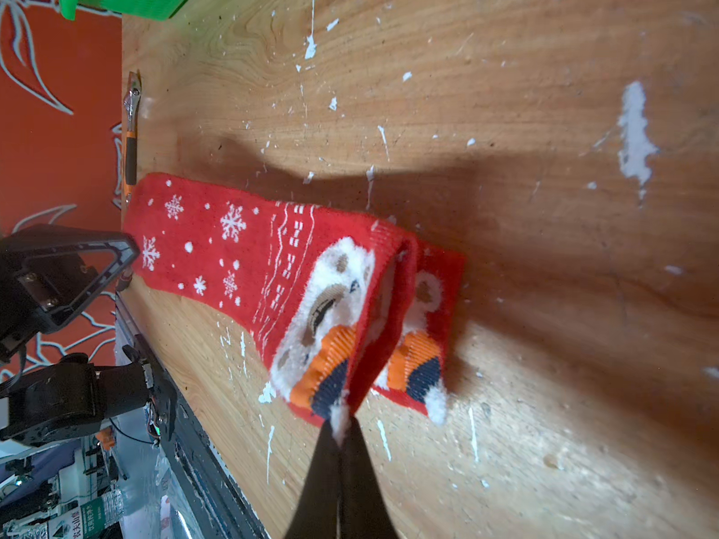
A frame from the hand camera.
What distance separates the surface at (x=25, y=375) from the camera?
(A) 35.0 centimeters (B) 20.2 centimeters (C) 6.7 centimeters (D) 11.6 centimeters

A

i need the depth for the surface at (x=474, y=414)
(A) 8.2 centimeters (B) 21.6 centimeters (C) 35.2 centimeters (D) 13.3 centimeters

D

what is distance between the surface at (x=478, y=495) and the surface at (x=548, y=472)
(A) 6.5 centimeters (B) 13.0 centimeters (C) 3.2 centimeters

C

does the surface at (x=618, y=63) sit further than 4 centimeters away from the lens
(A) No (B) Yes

B

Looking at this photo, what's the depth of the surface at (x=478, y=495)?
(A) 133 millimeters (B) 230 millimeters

A

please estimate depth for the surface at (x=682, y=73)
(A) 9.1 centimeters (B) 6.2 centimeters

A

